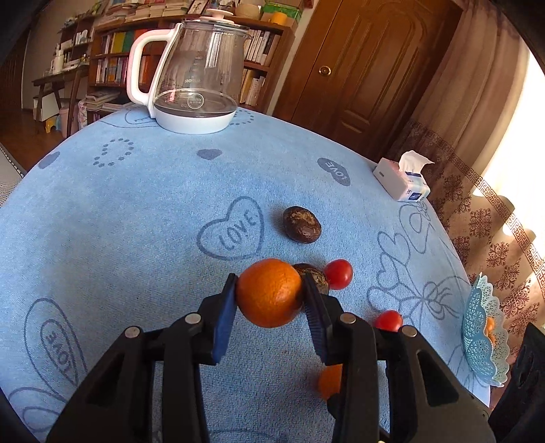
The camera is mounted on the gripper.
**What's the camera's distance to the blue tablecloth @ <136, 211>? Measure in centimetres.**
Close to 16.4 cm.

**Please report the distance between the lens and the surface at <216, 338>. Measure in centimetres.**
The surface at <216, 338> sits about 6.9 cm away.

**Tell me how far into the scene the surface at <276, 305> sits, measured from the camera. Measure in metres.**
The surface at <276, 305> sits about 0.097 m away.

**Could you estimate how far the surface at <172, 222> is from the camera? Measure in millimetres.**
Close to 173 mm.

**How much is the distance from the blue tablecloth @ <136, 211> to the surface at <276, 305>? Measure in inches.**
6.0 in

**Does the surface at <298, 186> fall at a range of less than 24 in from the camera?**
Yes

